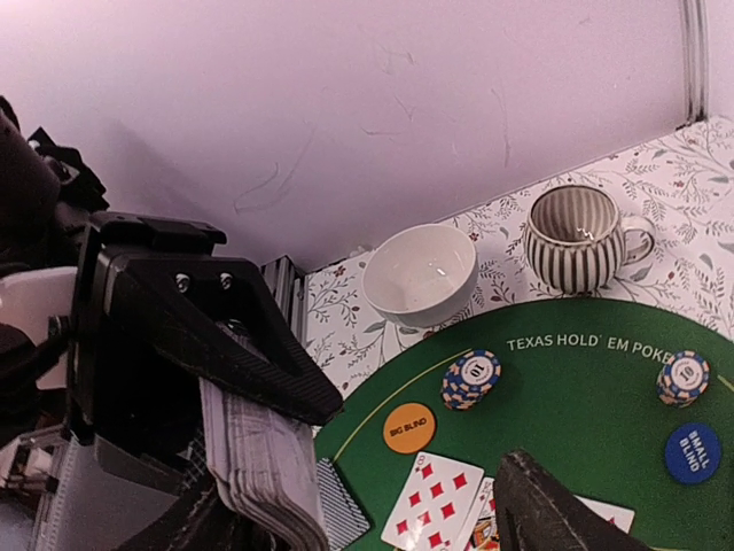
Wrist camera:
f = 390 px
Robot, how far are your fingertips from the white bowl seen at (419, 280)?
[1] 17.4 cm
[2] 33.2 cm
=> 2
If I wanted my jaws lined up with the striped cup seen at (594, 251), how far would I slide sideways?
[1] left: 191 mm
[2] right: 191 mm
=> 2
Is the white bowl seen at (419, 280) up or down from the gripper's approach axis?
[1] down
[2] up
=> 1
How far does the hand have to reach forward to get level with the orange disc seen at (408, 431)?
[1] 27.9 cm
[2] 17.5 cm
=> 2
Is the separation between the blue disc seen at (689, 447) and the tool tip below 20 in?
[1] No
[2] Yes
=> 2
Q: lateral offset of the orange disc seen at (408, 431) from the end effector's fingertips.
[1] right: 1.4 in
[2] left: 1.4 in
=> 1
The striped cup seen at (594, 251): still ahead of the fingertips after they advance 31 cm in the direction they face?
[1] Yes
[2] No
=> 2
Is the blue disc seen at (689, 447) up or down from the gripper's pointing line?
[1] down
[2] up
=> 1
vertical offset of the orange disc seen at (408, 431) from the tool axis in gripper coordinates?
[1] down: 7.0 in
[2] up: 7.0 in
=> 1
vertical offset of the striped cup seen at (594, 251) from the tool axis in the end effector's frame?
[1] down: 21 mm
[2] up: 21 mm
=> 1
